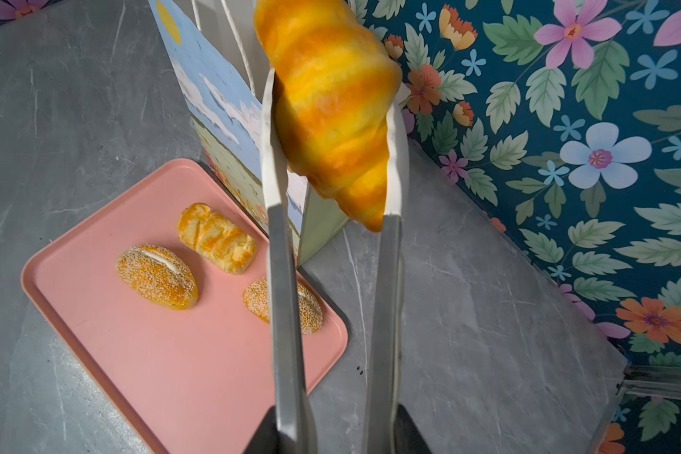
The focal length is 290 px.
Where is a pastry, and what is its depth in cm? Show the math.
Position in the image: (208, 233)
Edges: (181, 215), (251, 261)
Size in pixels = √((251 − 181)² + (261 − 215)²) = 84 px
Physical size ≈ 11.3 cm
Depth = focal length × physical size / size in pixels = 290 × 11.3 / 84 = 39.0 cm
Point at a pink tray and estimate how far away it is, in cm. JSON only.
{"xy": [179, 367], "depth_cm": 39.1}
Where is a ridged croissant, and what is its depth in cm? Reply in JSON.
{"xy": [339, 77], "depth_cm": 10.5}
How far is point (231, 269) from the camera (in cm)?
40.0
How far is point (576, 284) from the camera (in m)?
0.51
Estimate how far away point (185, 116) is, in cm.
50.1
